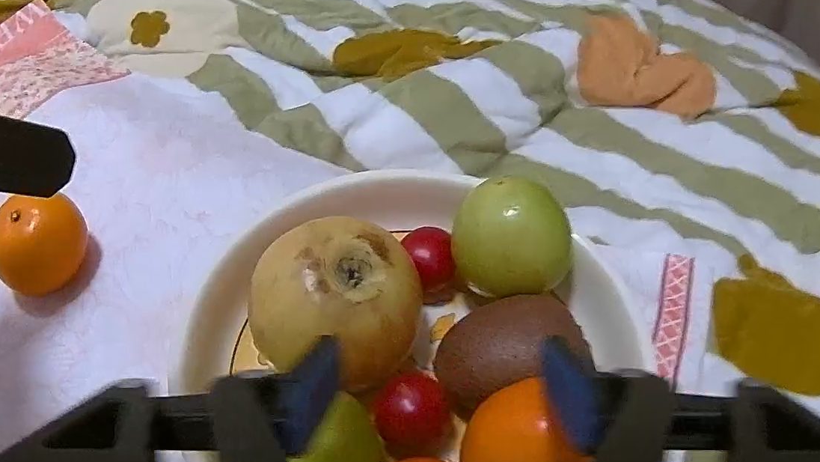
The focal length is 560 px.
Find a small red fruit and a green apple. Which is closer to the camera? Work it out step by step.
Small red fruit: at (427, 245), depth: about 25.9 cm
Green apple: at (510, 236), depth: about 23.2 cm
Depths: 23.2 < 25.9
Closer: green apple
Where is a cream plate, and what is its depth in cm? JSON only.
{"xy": [398, 202], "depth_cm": 28.1}
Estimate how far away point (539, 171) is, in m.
0.623
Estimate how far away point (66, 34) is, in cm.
44.2
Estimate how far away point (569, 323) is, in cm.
21.8
